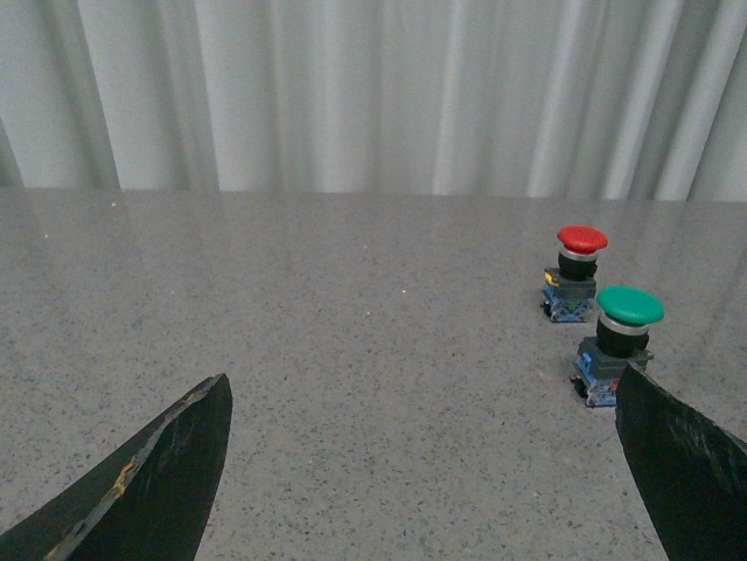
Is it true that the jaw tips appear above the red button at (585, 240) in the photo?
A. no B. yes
A. no

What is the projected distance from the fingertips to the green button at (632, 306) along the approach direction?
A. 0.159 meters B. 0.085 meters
A. 0.159 meters

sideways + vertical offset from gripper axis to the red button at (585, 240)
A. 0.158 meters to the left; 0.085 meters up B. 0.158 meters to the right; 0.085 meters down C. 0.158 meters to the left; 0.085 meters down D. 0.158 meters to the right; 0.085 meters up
B. 0.158 meters to the right; 0.085 meters down

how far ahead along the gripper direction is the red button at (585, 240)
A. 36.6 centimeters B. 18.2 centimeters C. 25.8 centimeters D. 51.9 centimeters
C. 25.8 centimeters

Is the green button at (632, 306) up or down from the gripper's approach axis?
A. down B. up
A. down

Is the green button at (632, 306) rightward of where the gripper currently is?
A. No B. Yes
B. Yes

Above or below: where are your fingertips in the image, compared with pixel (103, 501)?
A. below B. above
B. above

